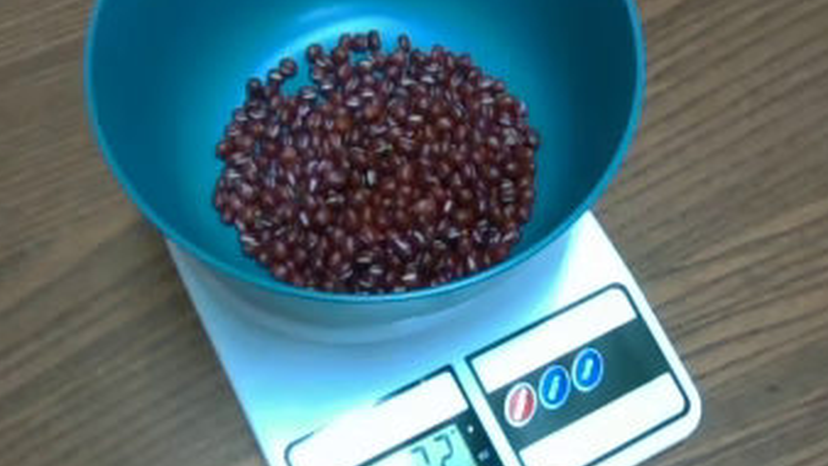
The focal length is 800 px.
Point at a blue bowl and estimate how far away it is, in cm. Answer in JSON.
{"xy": [363, 101], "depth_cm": 29.8}
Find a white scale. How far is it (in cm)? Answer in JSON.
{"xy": [447, 442], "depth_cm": 28.6}
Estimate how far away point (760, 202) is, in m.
0.34
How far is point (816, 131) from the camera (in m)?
0.35
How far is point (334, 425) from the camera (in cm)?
28.5
